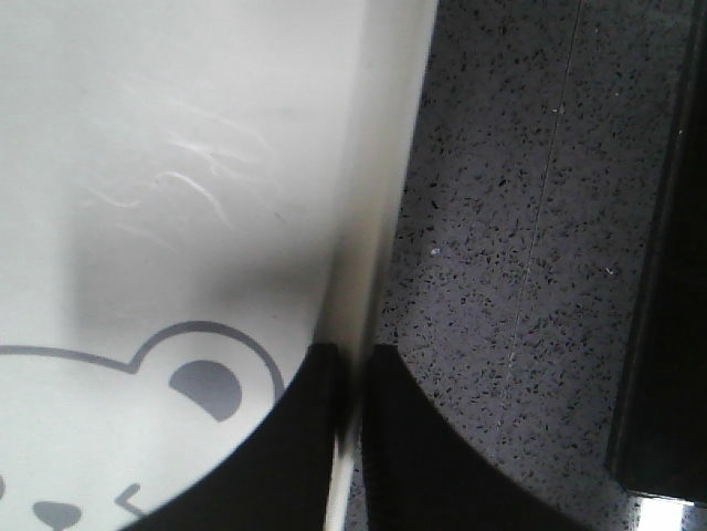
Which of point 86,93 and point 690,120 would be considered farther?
point 690,120

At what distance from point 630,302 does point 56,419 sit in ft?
0.773

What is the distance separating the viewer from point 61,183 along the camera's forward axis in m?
0.130

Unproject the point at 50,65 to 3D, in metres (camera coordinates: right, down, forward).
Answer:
(-0.069, -0.041, 0.124)

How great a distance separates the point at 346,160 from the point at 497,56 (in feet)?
0.486

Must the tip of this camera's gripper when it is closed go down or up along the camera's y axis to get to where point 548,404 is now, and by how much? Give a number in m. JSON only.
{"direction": "down", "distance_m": 0.044}

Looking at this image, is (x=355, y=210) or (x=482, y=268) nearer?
(x=355, y=210)

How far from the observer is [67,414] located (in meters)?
0.142

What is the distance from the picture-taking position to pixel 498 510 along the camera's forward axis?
0.062 metres

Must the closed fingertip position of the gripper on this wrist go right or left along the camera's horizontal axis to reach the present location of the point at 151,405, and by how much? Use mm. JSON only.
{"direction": "left", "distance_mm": 54}

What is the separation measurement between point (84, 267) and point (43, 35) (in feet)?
0.176

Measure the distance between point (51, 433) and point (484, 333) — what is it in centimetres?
17.9

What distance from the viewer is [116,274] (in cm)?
13.6

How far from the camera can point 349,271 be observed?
137mm

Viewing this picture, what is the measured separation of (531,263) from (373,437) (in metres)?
0.184

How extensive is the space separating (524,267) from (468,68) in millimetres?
95

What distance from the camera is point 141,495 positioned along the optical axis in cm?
14.8

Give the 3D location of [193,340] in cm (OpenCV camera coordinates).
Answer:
(-4.2, 2.4, 14.3)

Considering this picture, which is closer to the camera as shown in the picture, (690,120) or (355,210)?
(355,210)

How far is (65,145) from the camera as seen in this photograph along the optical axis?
0.419ft

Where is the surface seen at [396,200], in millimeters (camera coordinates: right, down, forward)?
(10, -12, 137)

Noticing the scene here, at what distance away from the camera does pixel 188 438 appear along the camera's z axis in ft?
0.486

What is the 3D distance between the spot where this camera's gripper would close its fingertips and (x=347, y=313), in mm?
21

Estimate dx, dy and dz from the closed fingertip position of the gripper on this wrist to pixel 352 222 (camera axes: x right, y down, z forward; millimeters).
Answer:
(-1, -36, 16)

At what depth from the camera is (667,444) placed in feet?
0.839

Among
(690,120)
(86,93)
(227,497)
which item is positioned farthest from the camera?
(690,120)

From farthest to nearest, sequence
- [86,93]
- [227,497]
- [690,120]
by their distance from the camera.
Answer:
1. [690,120]
2. [86,93]
3. [227,497]
